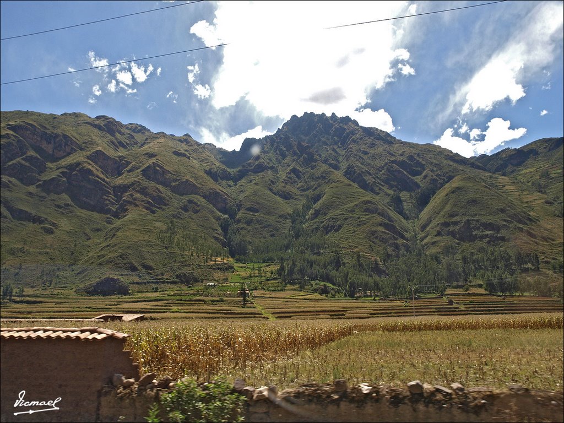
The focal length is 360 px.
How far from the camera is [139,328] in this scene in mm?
13922

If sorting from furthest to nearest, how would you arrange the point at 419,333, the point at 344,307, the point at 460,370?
the point at 344,307
the point at 419,333
the point at 460,370

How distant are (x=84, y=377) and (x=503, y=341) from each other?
1525 cm

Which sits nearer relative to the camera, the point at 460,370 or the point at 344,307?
the point at 460,370

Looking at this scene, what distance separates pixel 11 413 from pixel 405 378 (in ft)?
30.6

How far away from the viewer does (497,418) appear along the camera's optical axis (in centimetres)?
708

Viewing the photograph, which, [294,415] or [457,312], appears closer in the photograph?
[294,415]

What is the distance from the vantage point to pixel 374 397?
7.47m

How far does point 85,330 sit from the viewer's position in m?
9.38

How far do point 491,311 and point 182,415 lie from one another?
2830 inches

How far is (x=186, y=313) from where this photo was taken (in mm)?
62625

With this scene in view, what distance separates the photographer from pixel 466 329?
92.9 feet

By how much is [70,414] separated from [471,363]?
33.5ft

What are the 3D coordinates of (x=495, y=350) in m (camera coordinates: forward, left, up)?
(11.79, -7.05, -4.58)

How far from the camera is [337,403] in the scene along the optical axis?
24.7 feet

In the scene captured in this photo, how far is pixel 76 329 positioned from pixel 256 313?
6201cm

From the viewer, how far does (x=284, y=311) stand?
231 feet

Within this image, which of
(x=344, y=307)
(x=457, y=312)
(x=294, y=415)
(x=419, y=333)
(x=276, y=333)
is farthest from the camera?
(x=344, y=307)

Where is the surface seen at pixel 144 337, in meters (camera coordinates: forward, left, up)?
(12.38, 4.77, -4.37)

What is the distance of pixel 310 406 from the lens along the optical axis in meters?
7.57

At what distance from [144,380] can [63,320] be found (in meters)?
14.6

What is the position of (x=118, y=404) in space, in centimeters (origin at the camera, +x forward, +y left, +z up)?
(841, 384, -454)

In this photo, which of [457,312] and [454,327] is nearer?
[454,327]
